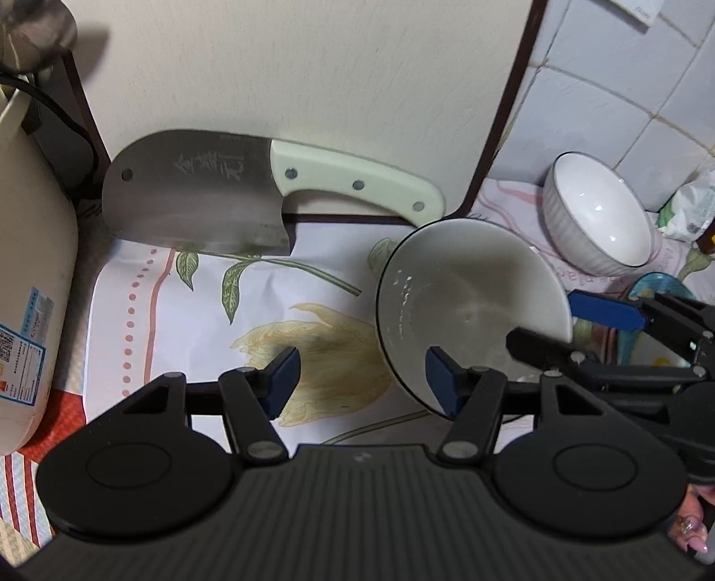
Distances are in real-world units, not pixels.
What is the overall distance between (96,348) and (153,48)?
0.198 m

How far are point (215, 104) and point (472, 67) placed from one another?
144 millimetres

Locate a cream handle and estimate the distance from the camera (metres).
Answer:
(357, 175), 0.186 metres

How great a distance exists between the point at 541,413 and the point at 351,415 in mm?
140

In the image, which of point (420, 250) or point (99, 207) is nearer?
point (420, 250)

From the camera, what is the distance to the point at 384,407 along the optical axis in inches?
7.63

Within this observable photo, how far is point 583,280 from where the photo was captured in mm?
249

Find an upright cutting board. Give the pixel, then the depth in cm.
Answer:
[291,67], 14.8 cm

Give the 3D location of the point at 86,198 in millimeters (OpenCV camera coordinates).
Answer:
(-269, -76, 240)

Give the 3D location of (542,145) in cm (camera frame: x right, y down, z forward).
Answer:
(16.5, -11.8, 25.2)

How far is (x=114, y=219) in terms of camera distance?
0.201 metres

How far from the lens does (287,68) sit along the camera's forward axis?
14.8cm

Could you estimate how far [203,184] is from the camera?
0.619ft

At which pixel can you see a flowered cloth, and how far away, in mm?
(178, 335), 194 mm

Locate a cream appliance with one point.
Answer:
(26, 267)

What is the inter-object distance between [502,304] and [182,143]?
225 millimetres

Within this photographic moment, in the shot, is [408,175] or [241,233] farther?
[241,233]

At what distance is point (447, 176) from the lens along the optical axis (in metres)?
0.213

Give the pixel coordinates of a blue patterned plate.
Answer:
(656, 286)

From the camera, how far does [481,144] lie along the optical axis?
0.628ft

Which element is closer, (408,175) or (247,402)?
(247,402)

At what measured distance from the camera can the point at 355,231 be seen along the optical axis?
24.5cm
